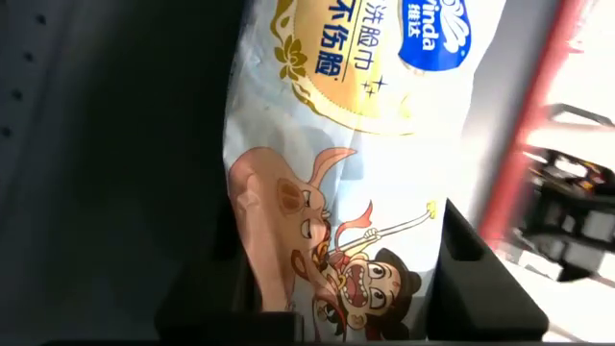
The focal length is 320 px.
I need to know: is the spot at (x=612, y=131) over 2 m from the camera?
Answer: no
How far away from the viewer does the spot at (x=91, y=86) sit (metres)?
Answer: about 0.215 m
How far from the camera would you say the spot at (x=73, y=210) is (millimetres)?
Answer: about 217 mm
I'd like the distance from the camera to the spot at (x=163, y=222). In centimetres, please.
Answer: about 21.2 cm
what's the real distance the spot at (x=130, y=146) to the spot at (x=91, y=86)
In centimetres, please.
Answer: about 5.0 cm
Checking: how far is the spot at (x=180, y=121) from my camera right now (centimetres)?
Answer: about 21.1 cm
